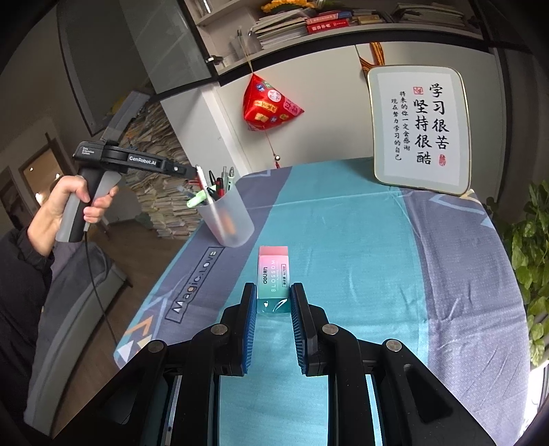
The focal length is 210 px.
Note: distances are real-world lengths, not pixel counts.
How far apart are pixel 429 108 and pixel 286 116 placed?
450 millimetres

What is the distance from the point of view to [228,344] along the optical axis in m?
0.07

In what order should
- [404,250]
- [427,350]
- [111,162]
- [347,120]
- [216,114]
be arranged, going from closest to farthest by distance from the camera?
[427,350], [111,162], [404,250], [347,120], [216,114]

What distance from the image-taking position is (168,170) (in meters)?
0.24

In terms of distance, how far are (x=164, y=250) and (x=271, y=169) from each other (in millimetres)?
1322

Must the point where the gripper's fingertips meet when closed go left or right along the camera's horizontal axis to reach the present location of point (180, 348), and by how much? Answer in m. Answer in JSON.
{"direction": "left", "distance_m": 0.036}

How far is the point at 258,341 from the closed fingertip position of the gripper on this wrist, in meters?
0.12

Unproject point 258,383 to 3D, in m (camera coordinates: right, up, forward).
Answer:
(-0.014, -0.152, 0.177)

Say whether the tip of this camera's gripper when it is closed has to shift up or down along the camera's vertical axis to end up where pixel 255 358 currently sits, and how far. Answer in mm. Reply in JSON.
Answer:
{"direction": "down", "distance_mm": 98}

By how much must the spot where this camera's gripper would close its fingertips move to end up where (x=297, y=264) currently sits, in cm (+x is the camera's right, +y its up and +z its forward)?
(3.3, -0.5, 15.9)

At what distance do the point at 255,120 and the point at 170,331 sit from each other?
1.839 ft

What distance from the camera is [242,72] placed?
582 millimetres

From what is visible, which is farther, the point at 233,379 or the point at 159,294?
the point at 159,294

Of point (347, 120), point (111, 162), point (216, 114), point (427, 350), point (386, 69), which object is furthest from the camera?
point (216, 114)

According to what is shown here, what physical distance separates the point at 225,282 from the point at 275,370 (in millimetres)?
157

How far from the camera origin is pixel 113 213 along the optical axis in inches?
105.30

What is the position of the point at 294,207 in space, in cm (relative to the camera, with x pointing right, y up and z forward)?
(4.2, 5.2, 39.7)

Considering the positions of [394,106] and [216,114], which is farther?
[216,114]

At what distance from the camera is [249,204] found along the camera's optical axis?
465 mm

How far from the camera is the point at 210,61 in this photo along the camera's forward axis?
22.29 inches

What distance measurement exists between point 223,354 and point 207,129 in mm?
826

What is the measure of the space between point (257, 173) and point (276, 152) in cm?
22.6

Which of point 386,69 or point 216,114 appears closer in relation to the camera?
point 386,69

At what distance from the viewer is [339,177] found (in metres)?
0.43

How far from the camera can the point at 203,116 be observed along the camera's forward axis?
677 millimetres

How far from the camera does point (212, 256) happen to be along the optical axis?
367mm

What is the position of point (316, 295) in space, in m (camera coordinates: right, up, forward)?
(0.052, -0.072, 0.240)
